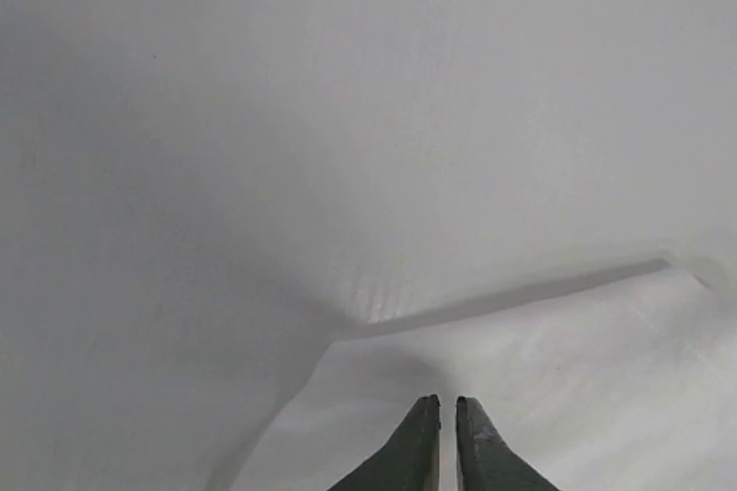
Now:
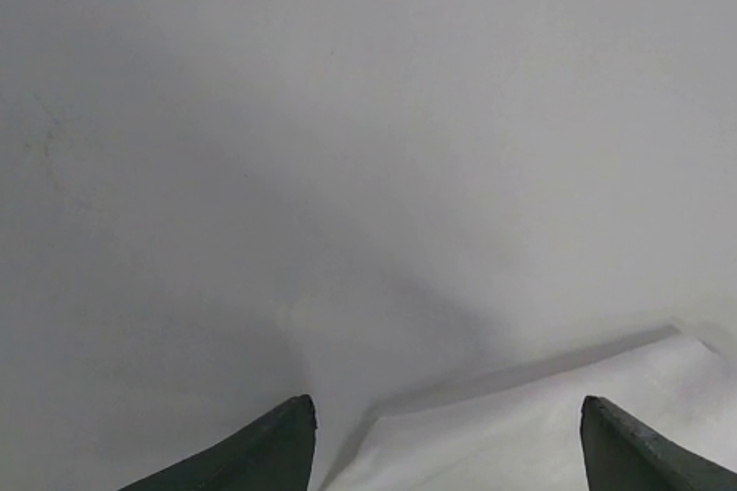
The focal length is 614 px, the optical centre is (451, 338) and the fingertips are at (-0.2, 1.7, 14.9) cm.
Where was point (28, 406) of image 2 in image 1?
out of view
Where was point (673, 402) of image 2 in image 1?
[662, 338]
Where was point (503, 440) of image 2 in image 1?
[472, 372]
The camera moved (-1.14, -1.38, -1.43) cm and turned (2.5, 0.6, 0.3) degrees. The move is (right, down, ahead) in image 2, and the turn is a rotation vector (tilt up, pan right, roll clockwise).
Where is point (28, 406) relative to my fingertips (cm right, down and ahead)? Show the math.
Match in image 1: out of view, so can't triangulate
Estimated depth ~ 13.0 cm
Right of the camera = (x - centre x) * depth / focal length = (28 - 451) * 13.0 / 614 = -9.0 cm
Down from the camera = (y - centre y) * depth / focal length = (406 - 338) * 13.0 / 614 = 1.4 cm
From the fingertips = (right, down, depth) - fingertips = (-9.0, 1.4, 13.0) - (-0.2, 1.7, 14.9) = (-8.8, -0.3, -1.9) cm
Between the fingers? no
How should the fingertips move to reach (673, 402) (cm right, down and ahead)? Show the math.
Match in image 1: (662, 338)
Lens distortion: small
Without the rotation = (662, 338) rotated by (-2.5, -0.6, -0.3) degrees = (655, 364)
Disparity in y = 364 - 402 = -38 px
Pixels from centre = 364 - 338 = 26 px
Depth = (focal length * move down - pixels from centre * move ahead) / disparity = (614 * (-1.38) - 26 * (-1.43)) / (-38) = (-847.32 - (-37.18)) / (-38) = -810.14 / (-38) = 21.3 cm
Right of the camera = (x - centre x) * depth / focal length = (673 - 451) * 21.3 / 614 = 7.7 cm
Down from the camera = (y - centre y) * depth / focal length = (402 - 338) * 21.3 / 614 = 2.2 cm
From the fingertips = (right, down, depth) - fingertips = (7.7, 2.2, 21.3) - (-0.2, 1.7, 14.9) = (7.9, 0.5, 6.4) cm
Between the fingers? no
